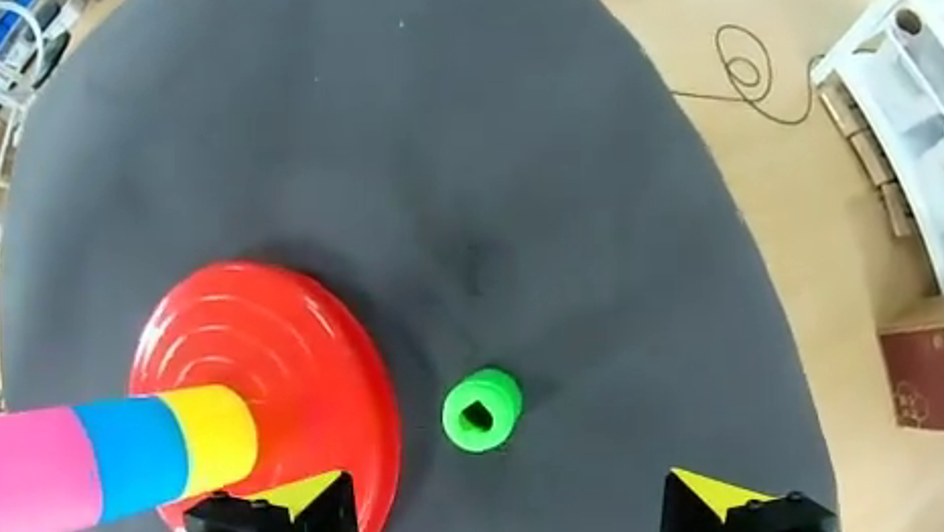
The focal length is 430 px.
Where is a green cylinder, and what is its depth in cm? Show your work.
Pixel: (484, 409)
Opposite edges: (457, 384), (510, 437)
Size in the image = √((510 − 457)² + (437 − 384)²) = 75 px
Actual size ≈ 2.5 cm
Distance from the camera = focal length × actual size ÷ size in the image = 430 × 2.5 ÷ 75 = 14.3 cm
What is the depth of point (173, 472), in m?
0.111
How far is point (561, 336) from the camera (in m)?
0.188
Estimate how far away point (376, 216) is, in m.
0.194
